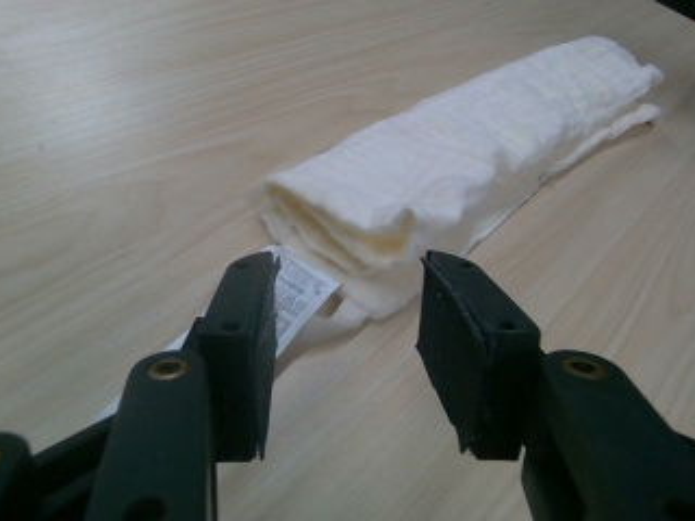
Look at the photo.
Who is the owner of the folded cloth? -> The photo cannot show that.
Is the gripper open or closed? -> The gripper is open.
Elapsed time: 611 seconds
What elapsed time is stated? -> 611 seconds
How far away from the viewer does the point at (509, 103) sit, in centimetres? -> 26.4 cm
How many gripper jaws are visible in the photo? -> Two gripper jaws are visible.
